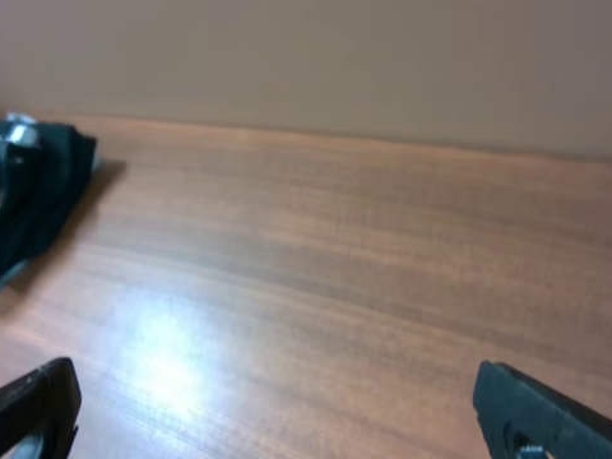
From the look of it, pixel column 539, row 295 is 14.7in from the camera.
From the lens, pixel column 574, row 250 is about 15.5in away.
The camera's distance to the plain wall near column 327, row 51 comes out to 17.9in.
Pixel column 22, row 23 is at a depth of 23.3in.
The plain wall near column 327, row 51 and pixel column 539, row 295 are 12.7in apart.
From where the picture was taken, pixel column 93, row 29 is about 21.6in away.
